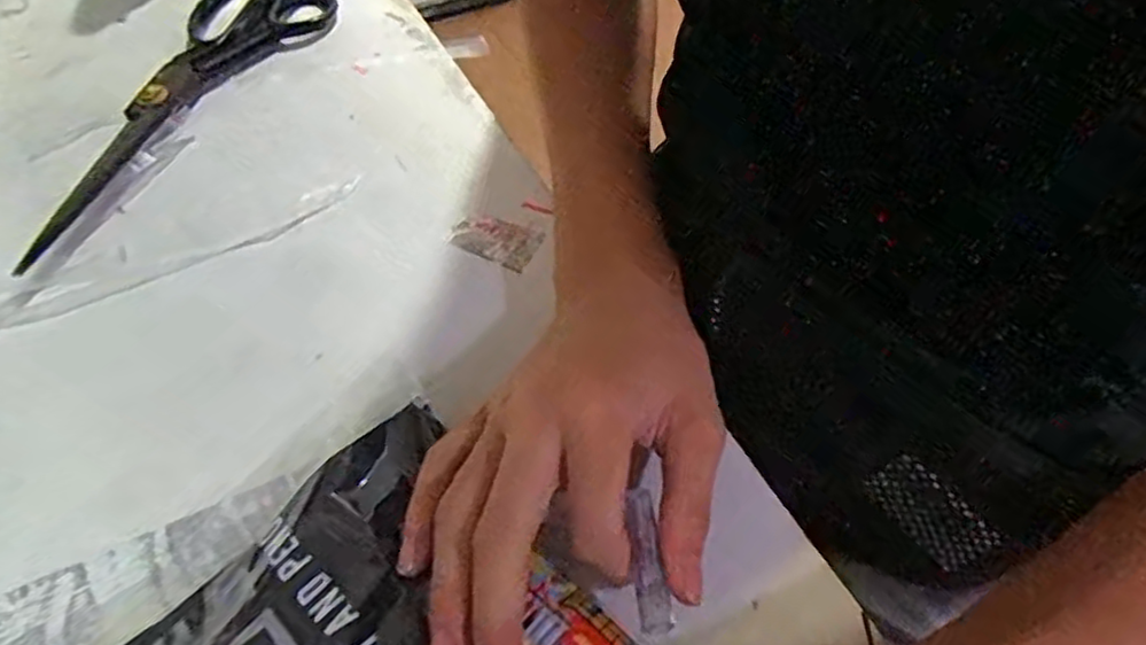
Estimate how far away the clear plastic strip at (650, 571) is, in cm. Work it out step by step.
Edges: (636, 487), (659, 636)
Actual size: about 5.2 cm
Size in pixels = sqrt((659 - 636)^2 + (636 - 487)^2) = 151 px
Focal length: about 750 px
Depth = focal length * actual size / size in pixels = 750 * 5.2 / 151 = 25.8 cm
